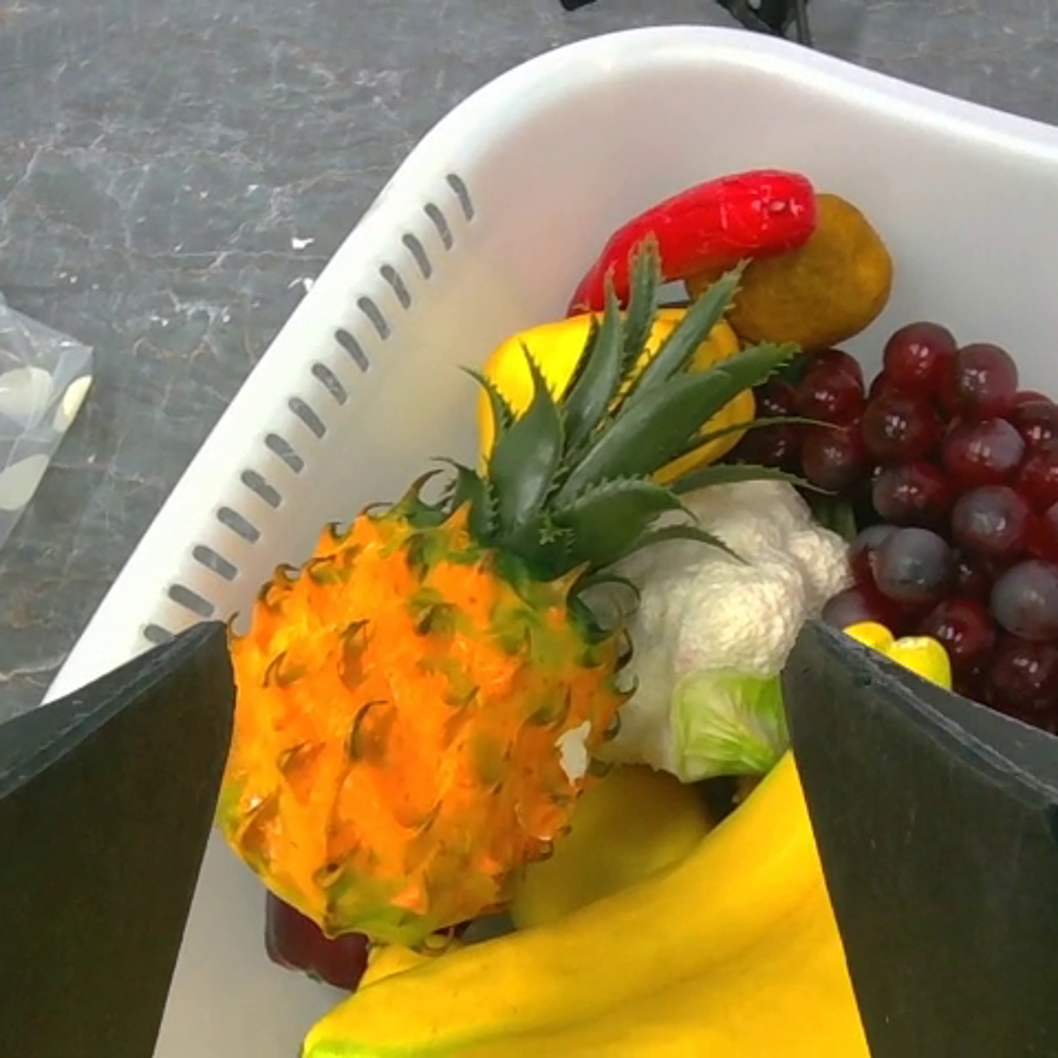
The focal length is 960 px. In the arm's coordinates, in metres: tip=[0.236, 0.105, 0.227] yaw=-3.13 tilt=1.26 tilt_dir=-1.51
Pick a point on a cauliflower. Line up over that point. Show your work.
Cauliflower: pixel (719, 616)
Spot straight below the gripper: (559, 724)
Error right in the image: about 0.040 m
Error up in the image: about 0.033 m
Image right, in the arm's axes = (cos(yaw), sin(yaw)) = (cos(-3.13), sin(-3.13)) = (-1.000, -0.012)
Image up, in the arm's axes = (-sin(yaw), cos(yaw)) = (0.012, -1.000)
Move = error right * image right + error up * image up = 0.040 * (-1.000, -0.012) + 0.033 * (0.012, -1.000) = (-0.040, -0.033) m
Target = tip + move = (0.236, 0.105) + (-0.040, -0.033) = (0.196, 0.072) m
Length of the move = sqrt((-0.040)^2 + (-0.033)^2) = 0.052 m
Lined up already (within 0.02 m)? 0.052 >= 0.02, so no
